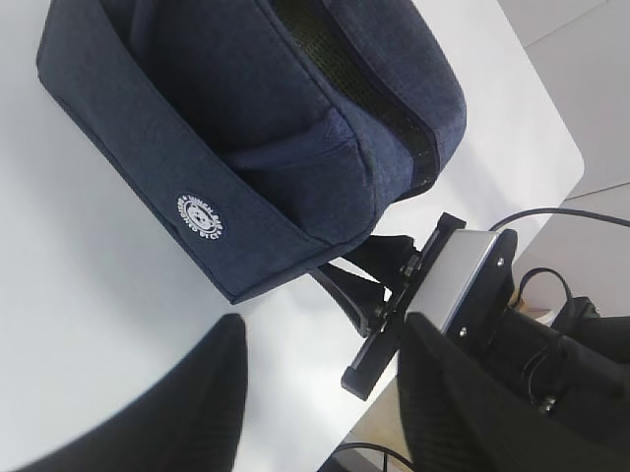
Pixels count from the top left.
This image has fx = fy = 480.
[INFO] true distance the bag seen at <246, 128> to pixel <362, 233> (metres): 0.082
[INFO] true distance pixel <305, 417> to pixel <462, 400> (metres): 0.345
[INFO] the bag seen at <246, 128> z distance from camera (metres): 0.249
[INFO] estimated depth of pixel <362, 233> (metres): 0.257
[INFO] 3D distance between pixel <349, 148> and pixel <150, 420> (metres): 0.166
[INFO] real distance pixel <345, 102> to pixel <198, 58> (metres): 0.078
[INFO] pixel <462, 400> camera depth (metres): 0.080
